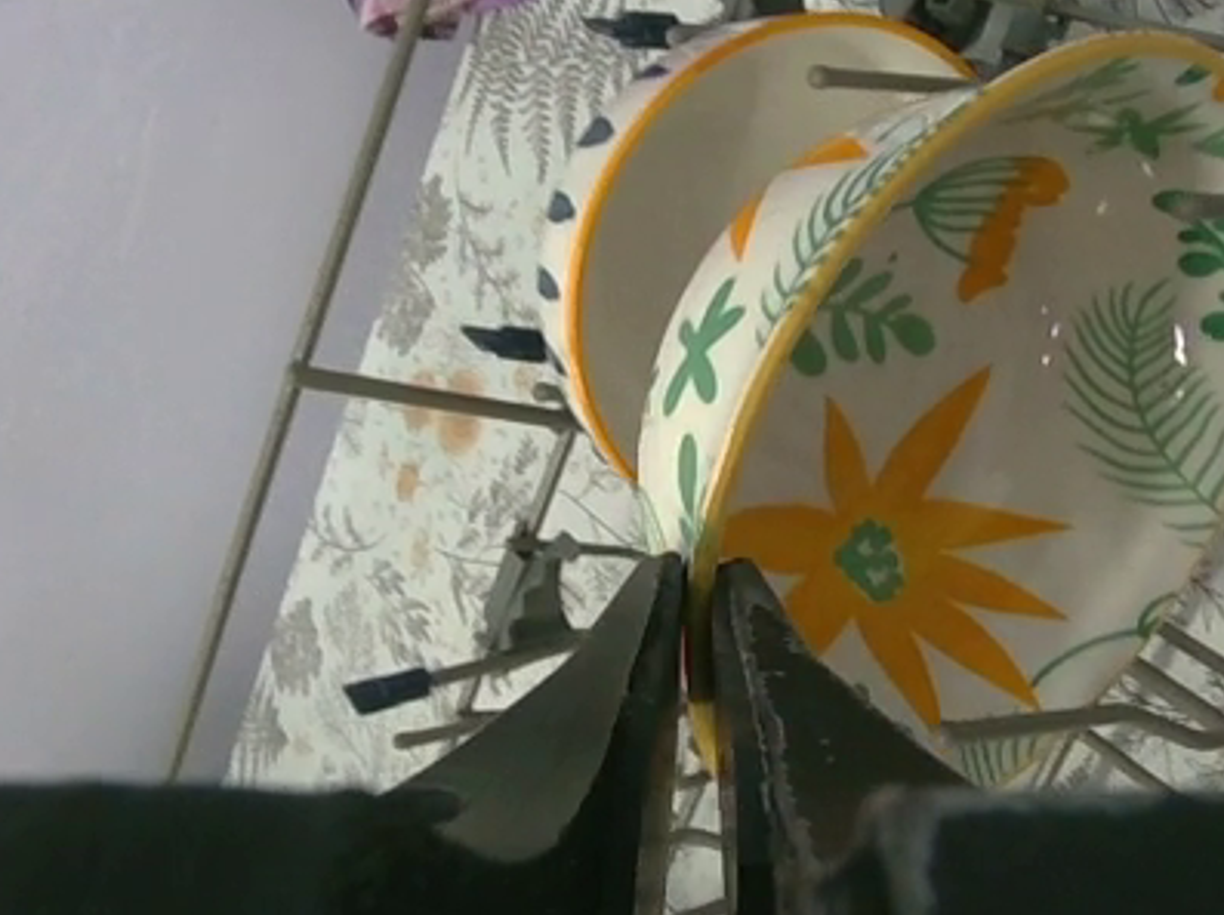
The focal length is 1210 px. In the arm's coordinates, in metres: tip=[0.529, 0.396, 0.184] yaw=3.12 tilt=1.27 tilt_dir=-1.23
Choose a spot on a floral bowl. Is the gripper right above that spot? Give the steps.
Floral bowl: at (1003, 435)
Spot straight below the gripper: (1086, 605)
Error right in the image ≈ -0.003 m
Error up in the image ≈ 0.028 m
Image right, in the arm's axes = (cos(yaw), sin(yaw)) = (cos(3.12), sin(3.12)) = (-1.000, 0.022)
Image up, in the arm's axes = (-sin(yaw), cos(yaw)) = (-0.022, -1.000)
Move = error right × image right + error up × image up = -0.003 × (-1.000, 0.022) + 0.028 × (-0.022, -1.000) = (0.002, -0.028) m
Target = tip + move = (0.529, 0.396) + (0.002, -0.028) = (0.531, 0.368) m
Distance to move = √(0.002² + (-0.028)²) = 0.028 m
Lined up (within 0.02 m)? 0.028 ≥ 0.02, so no
